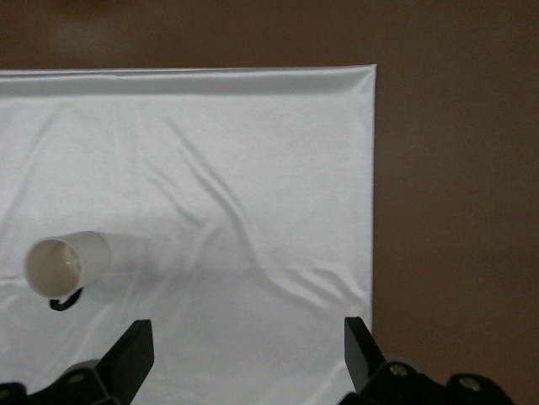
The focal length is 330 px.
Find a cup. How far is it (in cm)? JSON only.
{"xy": [64, 263], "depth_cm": 56.7}
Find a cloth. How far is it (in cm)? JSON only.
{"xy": [225, 180], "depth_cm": 55.1}
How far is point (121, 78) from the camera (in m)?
0.546
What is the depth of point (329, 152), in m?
0.537
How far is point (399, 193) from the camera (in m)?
0.535
